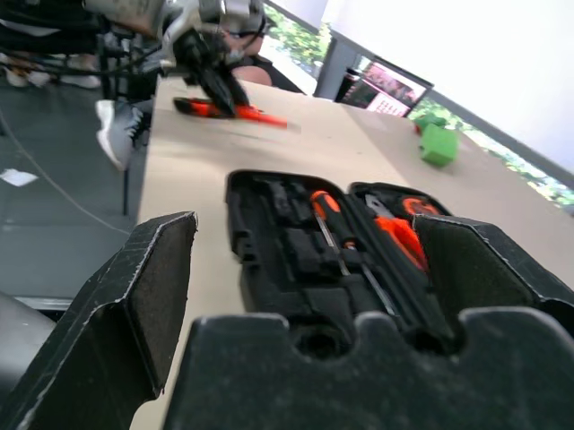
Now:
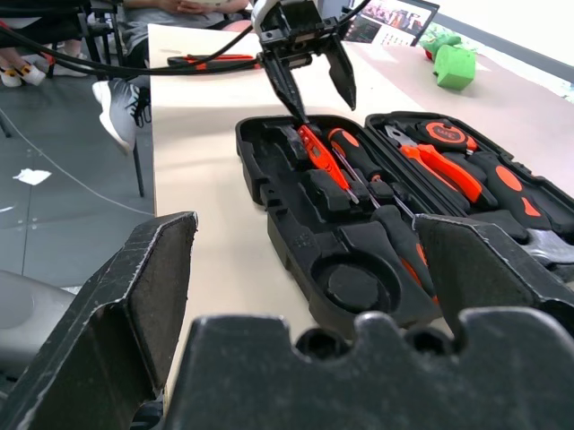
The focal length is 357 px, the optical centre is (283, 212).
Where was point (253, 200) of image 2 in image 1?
[231, 250]
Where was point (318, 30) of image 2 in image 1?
moved
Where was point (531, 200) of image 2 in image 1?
hidden
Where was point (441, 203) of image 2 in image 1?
[404, 279]
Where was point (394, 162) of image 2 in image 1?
[368, 232]
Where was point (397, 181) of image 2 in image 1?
[368, 251]
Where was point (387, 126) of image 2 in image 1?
[367, 195]
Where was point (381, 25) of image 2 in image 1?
[379, 92]
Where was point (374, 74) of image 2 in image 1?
[364, 140]
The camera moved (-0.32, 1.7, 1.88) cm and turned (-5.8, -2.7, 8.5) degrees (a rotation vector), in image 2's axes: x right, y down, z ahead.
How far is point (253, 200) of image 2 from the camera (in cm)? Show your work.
Match in image 1: (231, 250)
Lens distortion: small
Without the rotation = (231, 250) rotated by (5.8, 2.7, -8.5) degrees = (252, 220)
Disparity in y = 220 - 200 = 20 px
Pixels from centre = 220 - 212 = 8 px
Depth = (focal length * move down - pixels from centre * move ahead) / disparity = (357 * 1.7 - 8 * 1.88) / 20 = (606.9 - 15.04) / 20 = 591.86 / 20 = 29.6 cm
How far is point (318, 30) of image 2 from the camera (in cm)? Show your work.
Match in image 1: it moved, so can't triangulate
Estimated depth ≈ 32.5 cm
